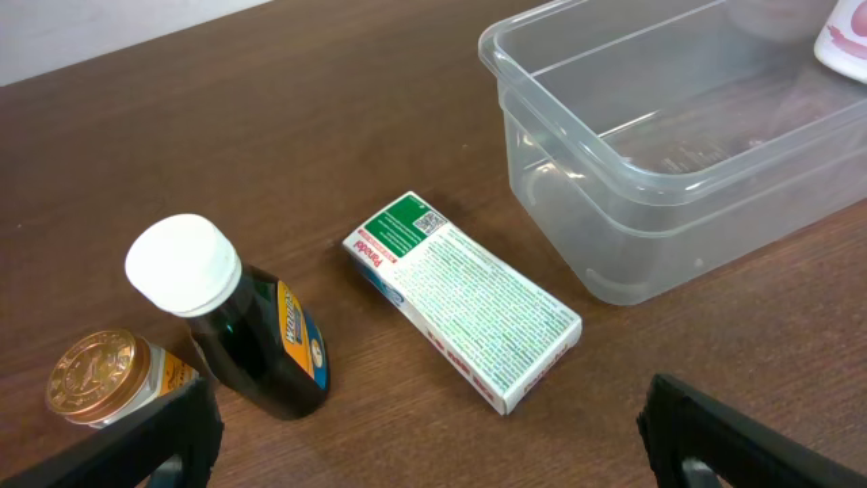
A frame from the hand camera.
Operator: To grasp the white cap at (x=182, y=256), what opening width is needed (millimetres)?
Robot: 35
